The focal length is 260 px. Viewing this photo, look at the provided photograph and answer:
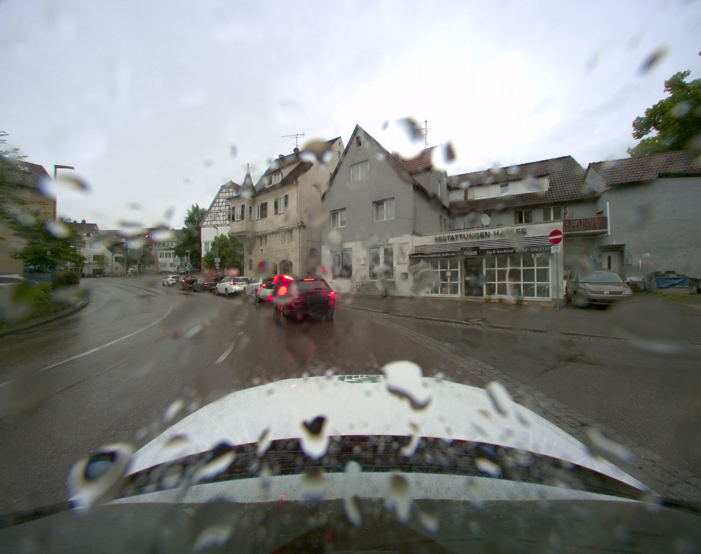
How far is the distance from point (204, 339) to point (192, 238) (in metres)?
74.4

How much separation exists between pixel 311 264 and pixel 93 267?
234ft

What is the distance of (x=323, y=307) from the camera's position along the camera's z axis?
8366mm

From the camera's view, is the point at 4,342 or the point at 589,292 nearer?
the point at 4,342

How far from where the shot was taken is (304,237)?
22329 millimetres

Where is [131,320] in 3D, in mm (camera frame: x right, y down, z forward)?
(-8459, 1665, 9925)

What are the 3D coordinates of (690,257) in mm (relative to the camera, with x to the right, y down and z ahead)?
(20726, -1093, 16214)

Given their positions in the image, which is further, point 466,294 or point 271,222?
point 271,222

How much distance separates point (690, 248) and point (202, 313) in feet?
91.2

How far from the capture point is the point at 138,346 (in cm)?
605

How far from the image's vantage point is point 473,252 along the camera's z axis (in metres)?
13.1

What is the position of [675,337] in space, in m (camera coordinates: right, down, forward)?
(8.06, 1.53, 6.59)

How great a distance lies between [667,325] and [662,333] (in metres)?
1.69

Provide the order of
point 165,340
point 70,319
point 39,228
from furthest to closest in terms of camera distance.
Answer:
point 39,228
point 70,319
point 165,340

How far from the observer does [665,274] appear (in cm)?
1522

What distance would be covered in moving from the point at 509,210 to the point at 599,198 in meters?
5.63

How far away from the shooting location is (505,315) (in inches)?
353

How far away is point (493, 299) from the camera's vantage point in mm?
12789

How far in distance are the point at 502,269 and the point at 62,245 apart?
21.6 metres

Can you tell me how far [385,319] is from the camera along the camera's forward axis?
343 inches

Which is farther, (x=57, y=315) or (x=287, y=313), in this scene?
(x=57, y=315)

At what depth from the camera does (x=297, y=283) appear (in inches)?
325

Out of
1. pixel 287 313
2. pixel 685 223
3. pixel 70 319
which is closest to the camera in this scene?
pixel 287 313
